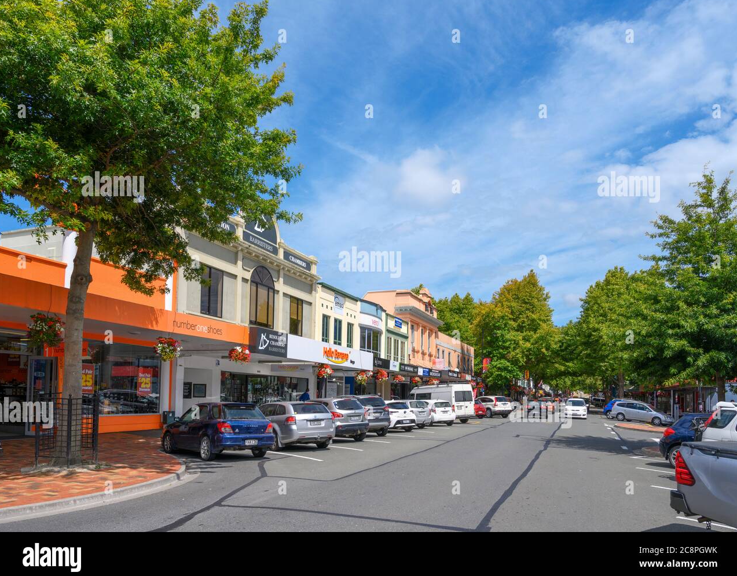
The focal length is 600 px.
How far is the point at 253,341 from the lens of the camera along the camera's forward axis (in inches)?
893

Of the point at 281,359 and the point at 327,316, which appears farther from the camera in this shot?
the point at 327,316

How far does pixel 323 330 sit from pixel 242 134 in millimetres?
23128

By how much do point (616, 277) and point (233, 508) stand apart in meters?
63.7

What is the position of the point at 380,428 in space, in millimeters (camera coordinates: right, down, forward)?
(475, 5495, 23579)

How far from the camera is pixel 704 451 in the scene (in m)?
6.48

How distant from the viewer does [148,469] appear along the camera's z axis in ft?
40.9

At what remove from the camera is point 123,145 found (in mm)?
11651

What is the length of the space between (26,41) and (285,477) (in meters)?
9.21

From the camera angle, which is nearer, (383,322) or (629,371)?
(629,371)

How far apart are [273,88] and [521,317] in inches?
2449

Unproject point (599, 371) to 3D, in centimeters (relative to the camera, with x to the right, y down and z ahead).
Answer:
(2466, 891, 6417)

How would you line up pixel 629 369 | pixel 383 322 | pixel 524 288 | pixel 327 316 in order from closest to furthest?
pixel 629 369, pixel 327 316, pixel 383 322, pixel 524 288

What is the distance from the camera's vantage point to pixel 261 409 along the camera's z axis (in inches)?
730

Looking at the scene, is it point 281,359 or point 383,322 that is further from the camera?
point 383,322

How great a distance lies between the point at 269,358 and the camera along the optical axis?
27.0 meters

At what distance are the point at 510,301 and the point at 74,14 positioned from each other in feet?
218

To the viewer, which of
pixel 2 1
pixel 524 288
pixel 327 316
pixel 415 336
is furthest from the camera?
pixel 524 288

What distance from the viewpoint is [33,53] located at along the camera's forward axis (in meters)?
10.3

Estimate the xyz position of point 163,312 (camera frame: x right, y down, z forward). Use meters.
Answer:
(-6.23, 0.74, 18.29)

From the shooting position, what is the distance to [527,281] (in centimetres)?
7727
